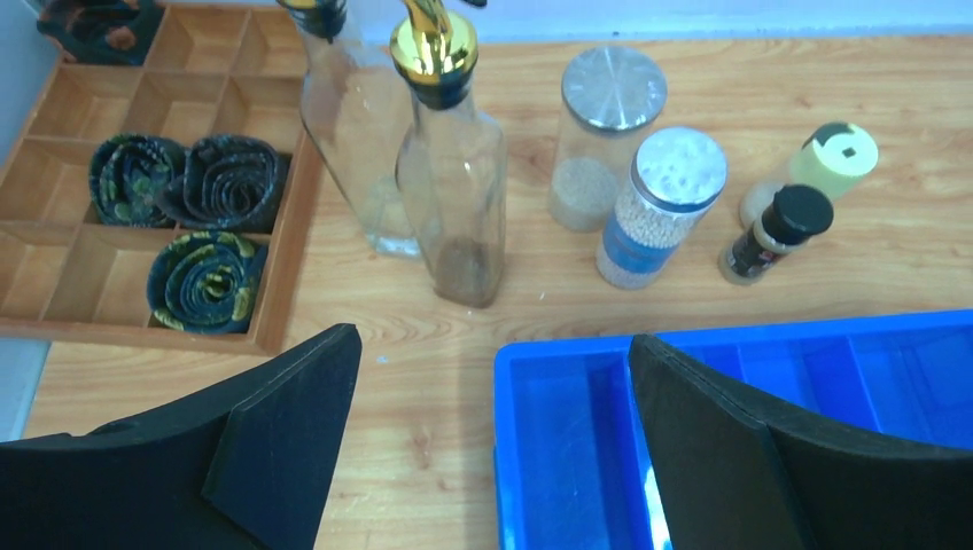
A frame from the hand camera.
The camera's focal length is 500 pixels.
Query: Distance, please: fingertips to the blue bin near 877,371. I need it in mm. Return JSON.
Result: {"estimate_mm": 405}
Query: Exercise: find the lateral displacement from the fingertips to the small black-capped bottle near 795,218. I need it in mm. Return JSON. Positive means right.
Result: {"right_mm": 205}
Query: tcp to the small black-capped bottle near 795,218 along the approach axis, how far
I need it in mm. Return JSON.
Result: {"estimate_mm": 173}
